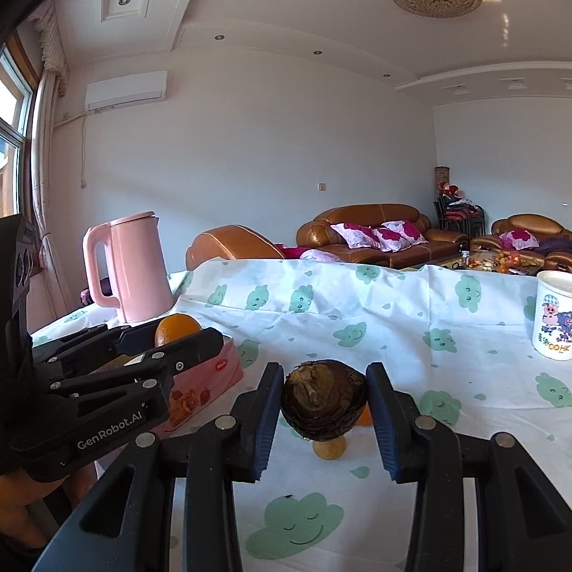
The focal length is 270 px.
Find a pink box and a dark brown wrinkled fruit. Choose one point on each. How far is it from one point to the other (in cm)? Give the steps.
Pink box: pixel (199, 385), depth ≈ 24.0 cm
Dark brown wrinkled fruit: pixel (325, 396), depth ≈ 10.1 cm
Offset in the image plane ≈ 13.1 cm
Depth offset = 24.0 − 10.1 = 13.9 cm
Distance = √(offset in the image plane² + depth offset²) = √(13.1² + 13.9²) = 19.1 cm
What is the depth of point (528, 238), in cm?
262.2
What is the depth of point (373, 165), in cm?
334.1
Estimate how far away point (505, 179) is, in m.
3.233
